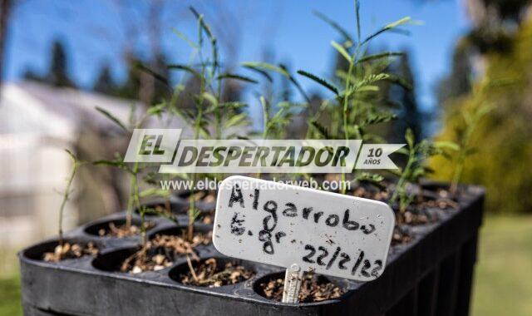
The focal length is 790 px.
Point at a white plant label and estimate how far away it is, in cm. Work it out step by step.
Pixel: (302, 229)
Endpoints: (216, 212), (389, 245)
Span in pixels = sqrt((389 - 216)**2 + (245 - 212)**2) = 176 px
True span ~ 10.0 cm
Distance from the camera = focal length * true span / span in pixels = 790 * 10.0 / 176 = 44.9 cm
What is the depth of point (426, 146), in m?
0.617
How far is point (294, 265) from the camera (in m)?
0.453
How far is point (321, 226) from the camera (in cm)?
44.9
